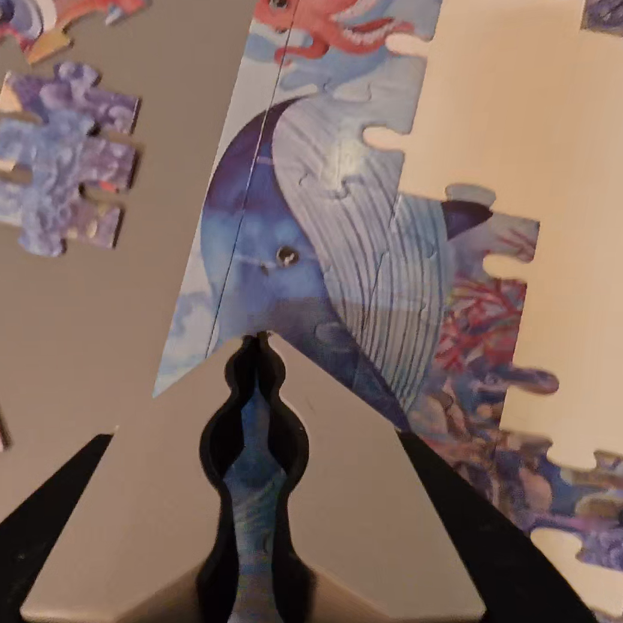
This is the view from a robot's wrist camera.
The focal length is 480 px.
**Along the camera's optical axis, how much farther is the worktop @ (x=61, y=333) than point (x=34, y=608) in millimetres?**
roughly 95 mm

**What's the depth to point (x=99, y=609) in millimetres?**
roughly 56 mm

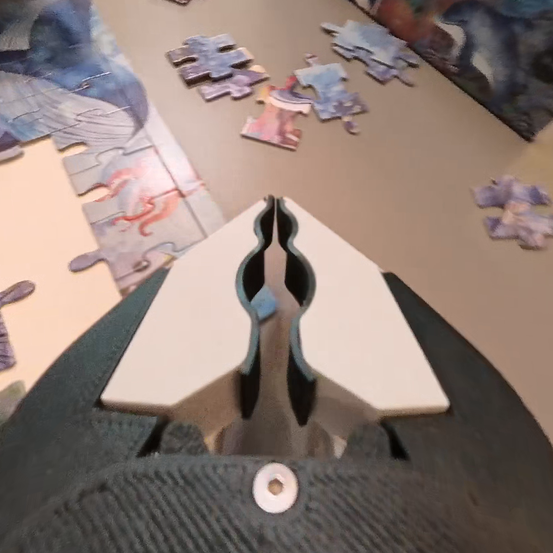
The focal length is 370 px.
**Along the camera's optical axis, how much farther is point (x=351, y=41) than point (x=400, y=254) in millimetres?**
roughly 56 mm

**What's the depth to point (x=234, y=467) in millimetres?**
roughly 56 mm

